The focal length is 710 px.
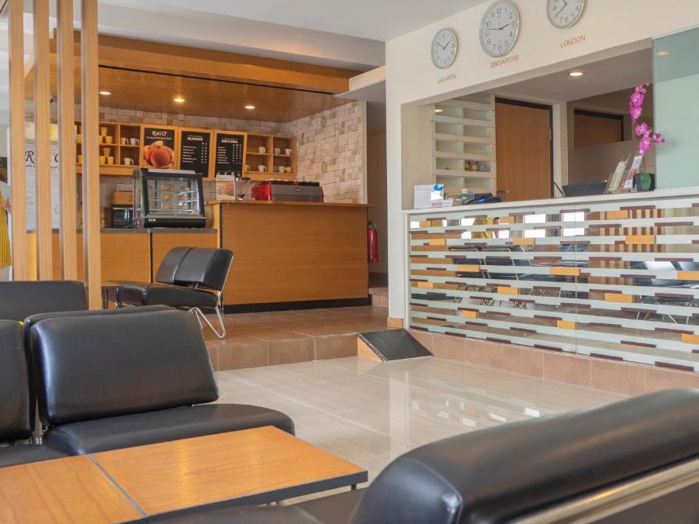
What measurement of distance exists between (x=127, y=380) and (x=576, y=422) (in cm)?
200

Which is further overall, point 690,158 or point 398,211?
point 398,211

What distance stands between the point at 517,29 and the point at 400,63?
1.43 m

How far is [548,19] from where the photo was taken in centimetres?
513

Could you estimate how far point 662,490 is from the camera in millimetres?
678

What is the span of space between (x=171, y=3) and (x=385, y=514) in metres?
5.89

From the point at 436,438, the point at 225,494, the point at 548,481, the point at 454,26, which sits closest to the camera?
the point at 548,481

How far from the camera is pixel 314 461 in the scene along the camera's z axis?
1693 mm

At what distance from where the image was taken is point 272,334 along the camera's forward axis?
5.95 metres

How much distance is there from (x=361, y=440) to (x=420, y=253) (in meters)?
2.93

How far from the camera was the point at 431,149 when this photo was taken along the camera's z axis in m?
6.67

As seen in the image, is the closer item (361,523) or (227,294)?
(361,523)

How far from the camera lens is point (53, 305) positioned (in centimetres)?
381

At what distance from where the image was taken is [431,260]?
601cm

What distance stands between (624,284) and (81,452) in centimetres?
346

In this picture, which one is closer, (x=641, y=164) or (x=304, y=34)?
(x=641, y=164)

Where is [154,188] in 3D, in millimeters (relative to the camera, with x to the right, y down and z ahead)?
(-2078, -782, 7609)

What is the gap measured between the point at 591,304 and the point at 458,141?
2.78 metres

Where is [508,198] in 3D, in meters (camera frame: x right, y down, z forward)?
(1.81, -0.72, 8.16)

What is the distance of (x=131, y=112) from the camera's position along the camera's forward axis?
9.82 m

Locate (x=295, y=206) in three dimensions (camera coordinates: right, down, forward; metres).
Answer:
(-0.60, -0.61, 7.85)

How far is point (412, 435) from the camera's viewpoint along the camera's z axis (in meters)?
3.50

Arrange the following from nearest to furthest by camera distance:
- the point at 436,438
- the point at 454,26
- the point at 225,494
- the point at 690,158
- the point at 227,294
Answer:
the point at 225,494, the point at 436,438, the point at 690,158, the point at 454,26, the point at 227,294
